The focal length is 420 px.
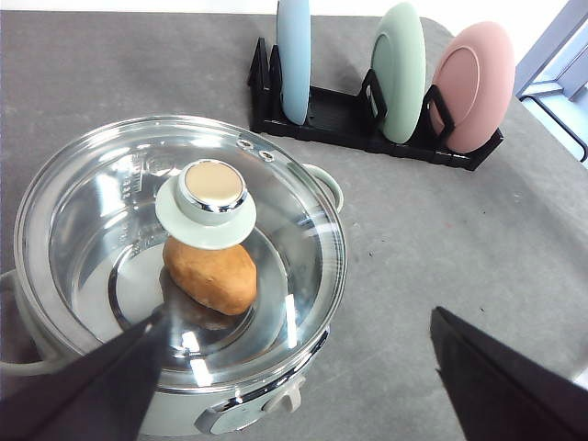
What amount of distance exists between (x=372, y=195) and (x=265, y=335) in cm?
31.1

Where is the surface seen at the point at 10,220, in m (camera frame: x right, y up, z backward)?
(-0.300, 0.000, -0.425)

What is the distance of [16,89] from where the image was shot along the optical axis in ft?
1.729

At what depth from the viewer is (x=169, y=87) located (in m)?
0.625

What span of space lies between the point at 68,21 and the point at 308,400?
2.111ft

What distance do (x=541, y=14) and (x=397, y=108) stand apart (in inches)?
39.67

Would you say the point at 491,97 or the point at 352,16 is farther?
the point at 352,16

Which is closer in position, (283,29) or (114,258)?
(114,258)

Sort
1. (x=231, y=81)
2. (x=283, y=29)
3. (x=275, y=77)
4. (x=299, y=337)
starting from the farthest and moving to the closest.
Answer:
(x=231, y=81)
(x=275, y=77)
(x=283, y=29)
(x=299, y=337)

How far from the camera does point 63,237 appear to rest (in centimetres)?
32.1

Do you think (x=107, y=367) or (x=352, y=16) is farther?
(x=352, y=16)

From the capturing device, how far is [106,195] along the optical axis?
1.185 feet

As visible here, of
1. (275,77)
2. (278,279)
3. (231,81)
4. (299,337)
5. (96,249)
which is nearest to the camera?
(299,337)

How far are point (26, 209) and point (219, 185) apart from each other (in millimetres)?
131

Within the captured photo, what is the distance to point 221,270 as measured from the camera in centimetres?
35.1

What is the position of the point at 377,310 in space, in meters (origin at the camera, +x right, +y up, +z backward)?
(0.087, -0.110, -0.509)

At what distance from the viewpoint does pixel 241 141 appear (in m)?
0.393

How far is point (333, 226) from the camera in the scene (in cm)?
38.0

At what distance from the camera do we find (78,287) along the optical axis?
360 millimetres

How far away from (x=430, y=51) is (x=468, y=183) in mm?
426

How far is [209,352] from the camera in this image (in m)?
0.382

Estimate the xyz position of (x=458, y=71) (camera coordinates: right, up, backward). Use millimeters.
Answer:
(244, 237, -670)
